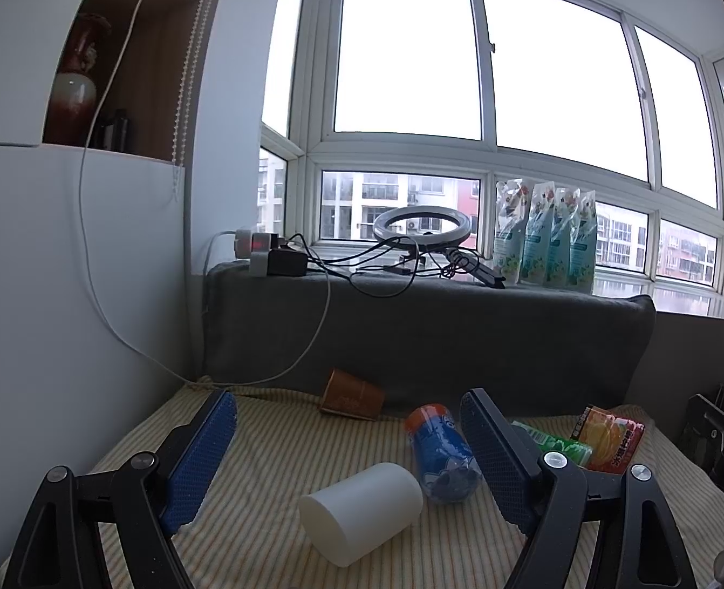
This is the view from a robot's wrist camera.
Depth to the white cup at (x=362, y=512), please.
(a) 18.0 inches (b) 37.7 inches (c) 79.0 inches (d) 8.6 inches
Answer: d
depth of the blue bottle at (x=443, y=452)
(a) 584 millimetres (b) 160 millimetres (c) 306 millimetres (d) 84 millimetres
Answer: c
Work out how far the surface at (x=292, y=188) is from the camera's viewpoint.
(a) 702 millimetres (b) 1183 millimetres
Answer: b
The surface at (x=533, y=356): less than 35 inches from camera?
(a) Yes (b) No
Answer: a
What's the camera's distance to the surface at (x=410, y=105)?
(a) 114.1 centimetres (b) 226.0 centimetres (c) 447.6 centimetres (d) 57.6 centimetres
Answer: a
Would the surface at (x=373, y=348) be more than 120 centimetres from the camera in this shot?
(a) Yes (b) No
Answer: b
